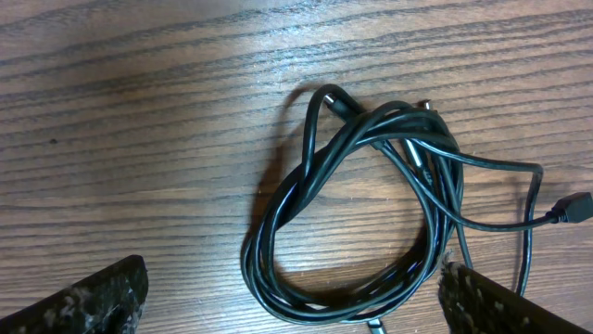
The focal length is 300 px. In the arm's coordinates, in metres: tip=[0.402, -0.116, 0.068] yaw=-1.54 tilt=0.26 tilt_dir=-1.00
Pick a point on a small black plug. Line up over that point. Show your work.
Small black plug: at (573, 208)
Going straight down, the gripper lands at: (270, 201)
Error right in the picture ≈ 0.193 m
Error up in the picture ≈ -0.022 m
Picture right, in the arm's axes = (cos(yaw), sin(yaw)) = (cos(-1.54), sin(-1.54)) = (0.031, -1.000)
Picture up, in the arm's axes = (-sin(yaw), cos(yaw)) = (1.000, 0.031)
Move = error right * picture right + error up * picture up = 0.193 * (0.031, -1.000) + (-0.022) * (1.000, 0.031) = (-0.016, -0.194) m
Target = tip + move = (0.402, -0.116) + (-0.016, -0.194) = (0.386, -0.310) m
Distance to move = sqrt((-0.016)^2 + (-0.194)^2) = 0.195 m
Lined up before the move (within 0.02 m)? 0.195 >= 0.02, so no
